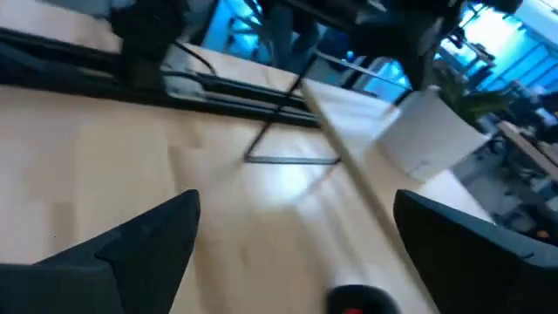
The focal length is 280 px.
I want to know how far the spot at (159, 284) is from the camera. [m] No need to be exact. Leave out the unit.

0.08

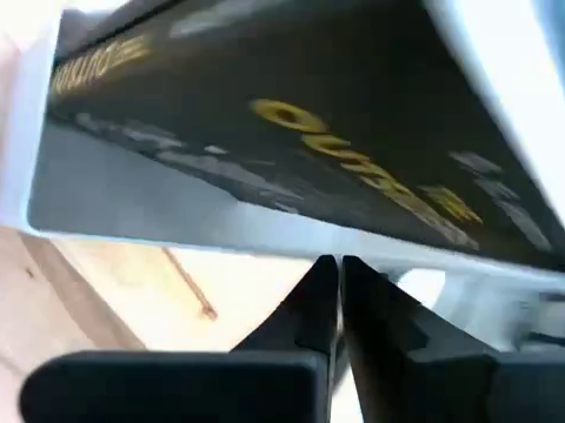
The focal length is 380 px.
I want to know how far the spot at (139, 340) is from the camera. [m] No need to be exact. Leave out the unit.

0.23

